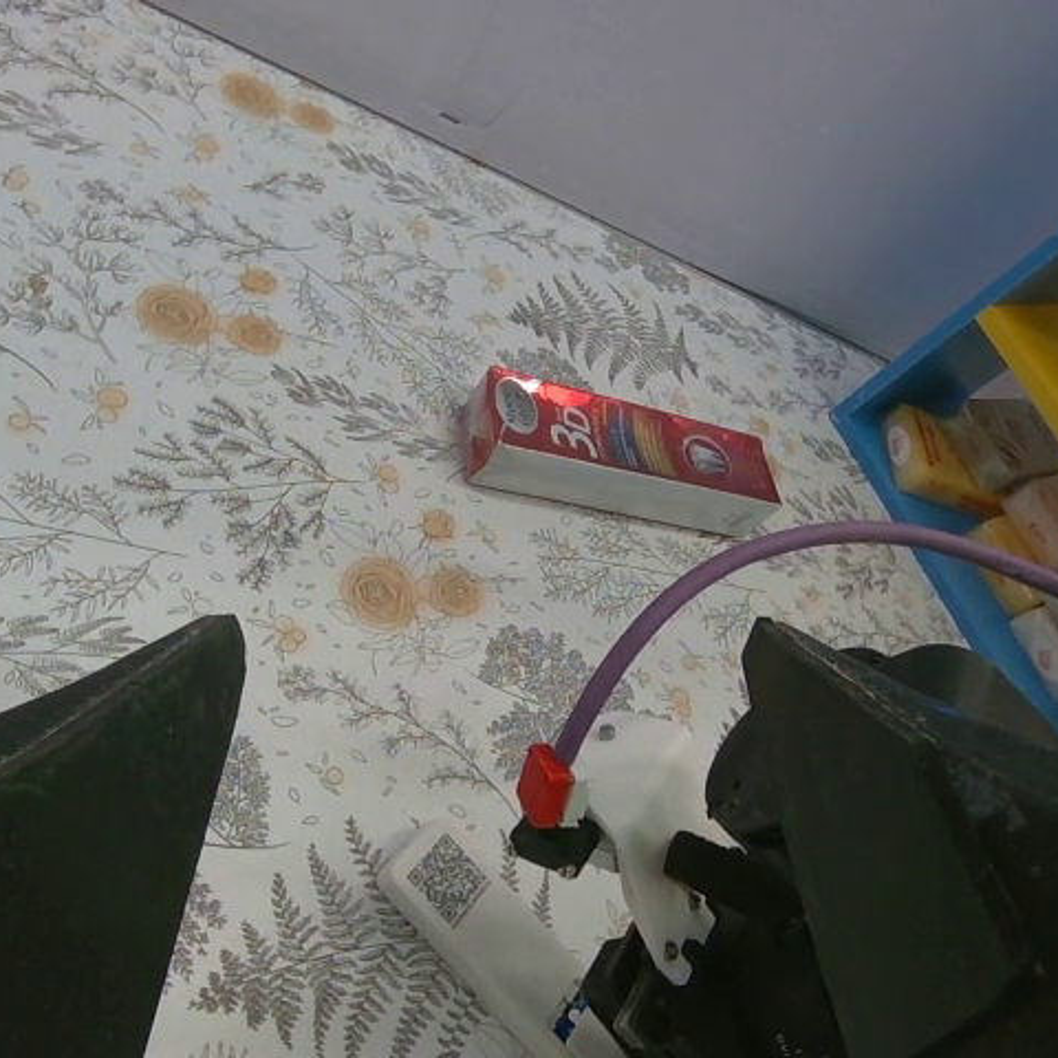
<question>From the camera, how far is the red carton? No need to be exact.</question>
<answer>20 inches</answer>
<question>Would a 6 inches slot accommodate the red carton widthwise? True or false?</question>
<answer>True</answer>
